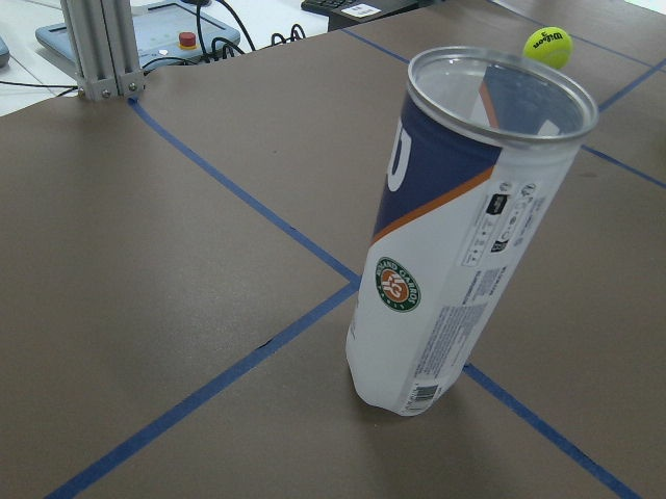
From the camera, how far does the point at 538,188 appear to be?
7.14 inches

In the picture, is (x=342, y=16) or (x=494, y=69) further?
(x=342, y=16)

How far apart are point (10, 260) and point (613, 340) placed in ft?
1.559

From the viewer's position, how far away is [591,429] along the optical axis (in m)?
0.324

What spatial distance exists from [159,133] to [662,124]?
0.676m

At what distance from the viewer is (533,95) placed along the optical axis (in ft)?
0.695

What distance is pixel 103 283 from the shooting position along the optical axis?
1.196 ft

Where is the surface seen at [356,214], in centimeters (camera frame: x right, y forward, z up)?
(2.2, 45.7, 3.5)

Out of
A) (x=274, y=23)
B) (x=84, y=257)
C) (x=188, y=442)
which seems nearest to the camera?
(x=188, y=442)

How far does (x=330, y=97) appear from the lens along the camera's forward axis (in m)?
0.620

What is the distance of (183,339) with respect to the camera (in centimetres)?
33.8

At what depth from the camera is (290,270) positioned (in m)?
0.396

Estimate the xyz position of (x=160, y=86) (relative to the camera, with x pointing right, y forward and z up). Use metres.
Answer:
(-0.208, 0.582, 0.199)

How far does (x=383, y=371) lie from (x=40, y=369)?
0.219 meters

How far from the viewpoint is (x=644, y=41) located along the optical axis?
37.53 inches

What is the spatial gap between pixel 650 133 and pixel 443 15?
443 millimetres

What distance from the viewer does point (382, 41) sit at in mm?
778

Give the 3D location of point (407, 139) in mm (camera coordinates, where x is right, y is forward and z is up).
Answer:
(30, 194, 45)

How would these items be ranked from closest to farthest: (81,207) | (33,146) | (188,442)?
1. (188,442)
2. (81,207)
3. (33,146)

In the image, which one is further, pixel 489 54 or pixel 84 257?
pixel 84 257

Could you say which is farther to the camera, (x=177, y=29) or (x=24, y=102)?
(x=177, y=29)

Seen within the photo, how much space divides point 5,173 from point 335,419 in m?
0.375

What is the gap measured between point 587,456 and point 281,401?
0.200 meters
